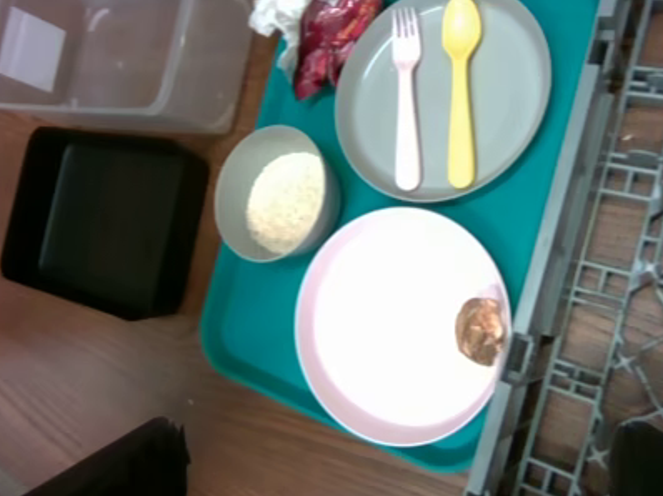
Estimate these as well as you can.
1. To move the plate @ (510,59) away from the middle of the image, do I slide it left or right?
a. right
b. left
a.
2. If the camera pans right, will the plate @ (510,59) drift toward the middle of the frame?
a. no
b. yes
b.
